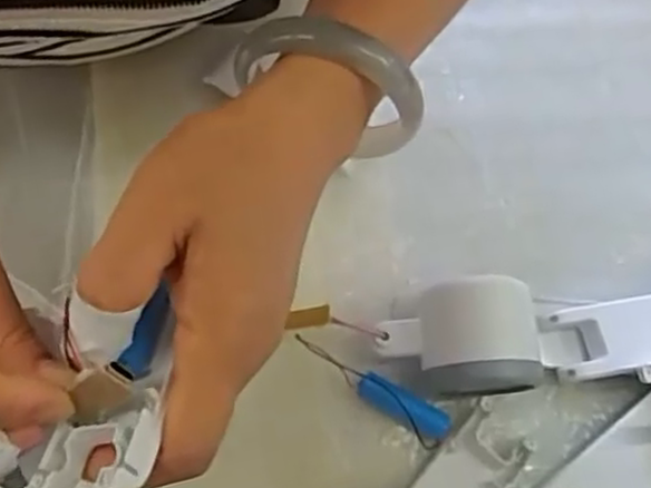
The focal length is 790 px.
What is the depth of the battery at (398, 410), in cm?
41.2
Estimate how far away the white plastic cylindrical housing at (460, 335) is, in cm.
41.0
